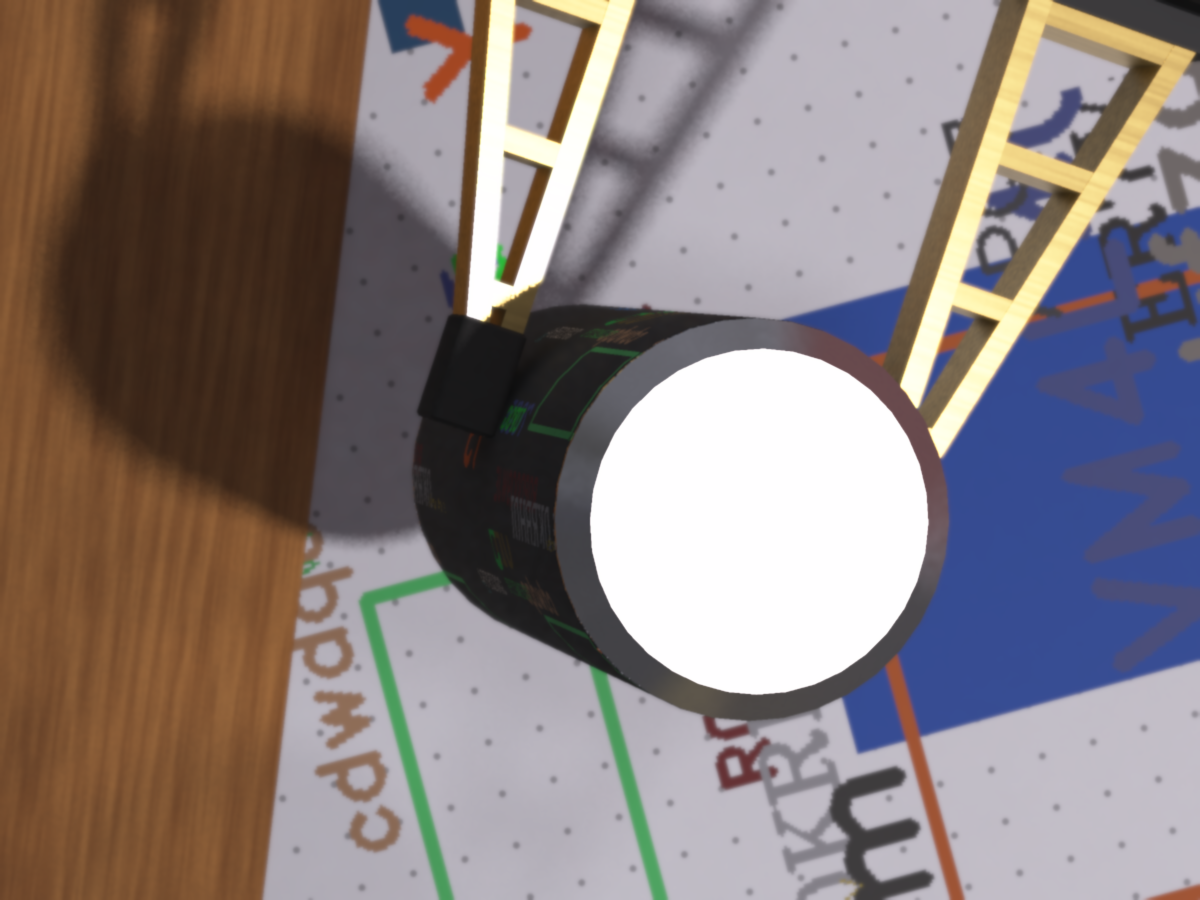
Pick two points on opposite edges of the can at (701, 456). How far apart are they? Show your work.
Real size ≈ 5.2 cm
Endpoints: (600, 669), (767, 318)
Size in pixels = sqrt((767 - 600)^2 + (669 - 318)^2) = 389 px
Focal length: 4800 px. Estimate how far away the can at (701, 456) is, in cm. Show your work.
Distance = focal length * real size / size in pixels = 4800 * 5.2 / 389 = 64.2 cm
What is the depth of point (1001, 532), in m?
0.890
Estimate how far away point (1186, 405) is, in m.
0.893
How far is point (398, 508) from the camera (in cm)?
88.8
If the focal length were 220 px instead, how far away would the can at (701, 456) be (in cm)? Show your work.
Distance = focal length * real size / size in pixels = 220 * 5.2 / 389 = 2.9 cm
